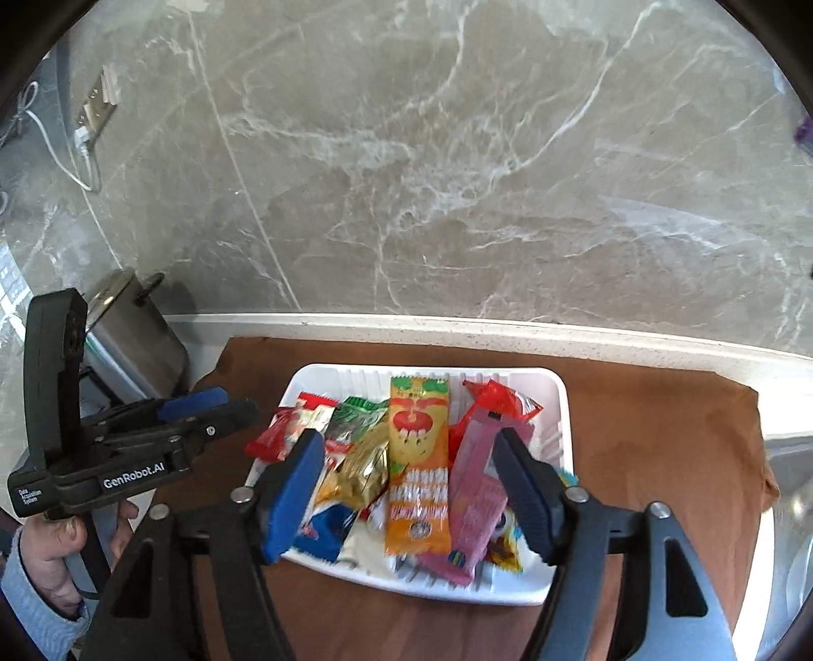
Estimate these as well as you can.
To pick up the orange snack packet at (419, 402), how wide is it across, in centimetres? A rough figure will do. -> 4 cm
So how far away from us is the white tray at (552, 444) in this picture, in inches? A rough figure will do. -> 9 in
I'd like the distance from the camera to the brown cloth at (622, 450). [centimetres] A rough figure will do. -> 22 cm
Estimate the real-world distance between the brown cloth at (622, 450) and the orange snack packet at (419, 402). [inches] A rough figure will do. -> 7 in
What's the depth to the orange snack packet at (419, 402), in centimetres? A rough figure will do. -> 22 cm
